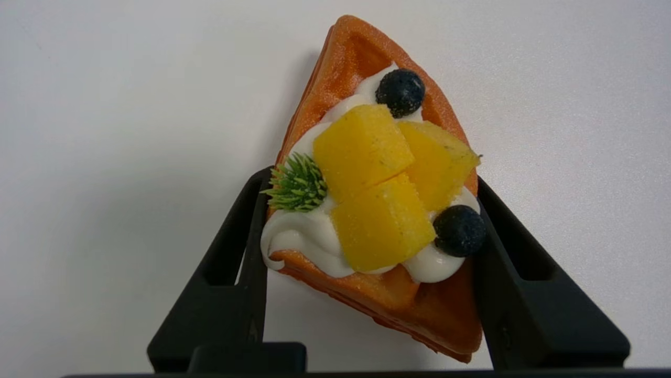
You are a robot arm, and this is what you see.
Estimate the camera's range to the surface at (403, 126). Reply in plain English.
The estimated depth of the surface at (403, 126) from the camera is 8.4 centimetres.
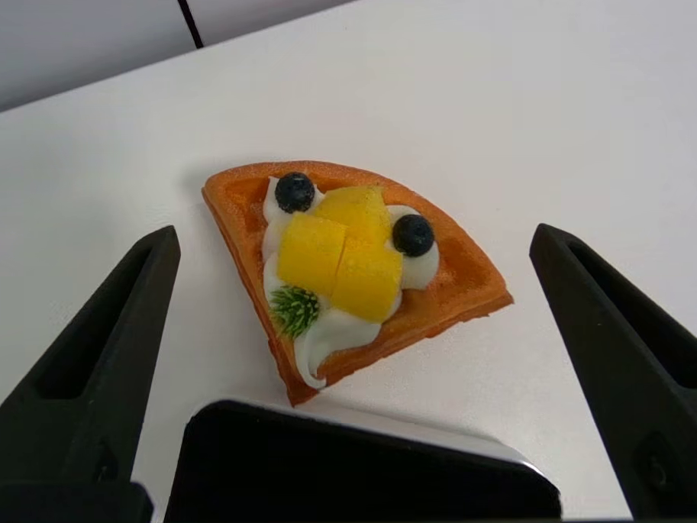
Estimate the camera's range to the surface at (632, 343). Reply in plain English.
The estimated depth of the surface at (632, 343) from the camera is 8.8 centimetres.
